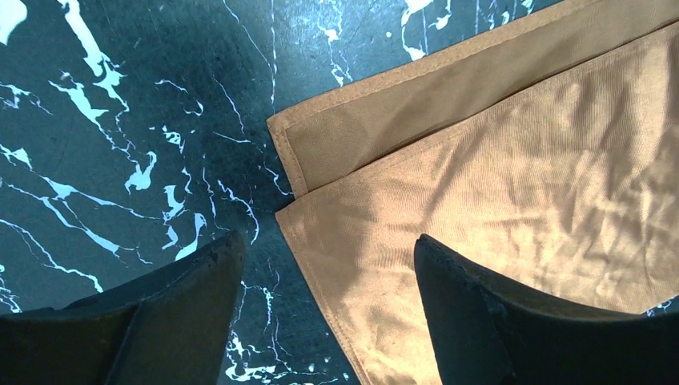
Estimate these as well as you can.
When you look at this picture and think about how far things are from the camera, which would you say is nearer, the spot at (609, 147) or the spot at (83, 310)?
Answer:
spot at (83, 310)
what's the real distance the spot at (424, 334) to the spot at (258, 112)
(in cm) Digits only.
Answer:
19.1
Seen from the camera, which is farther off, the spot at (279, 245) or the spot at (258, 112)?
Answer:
spot at (279, 245)
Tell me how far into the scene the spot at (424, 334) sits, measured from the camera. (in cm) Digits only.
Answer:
24.8
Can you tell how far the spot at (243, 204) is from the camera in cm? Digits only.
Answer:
18.2
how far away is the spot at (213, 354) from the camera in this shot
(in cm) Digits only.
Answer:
11.1
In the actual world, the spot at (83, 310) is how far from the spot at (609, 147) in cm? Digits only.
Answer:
28.2
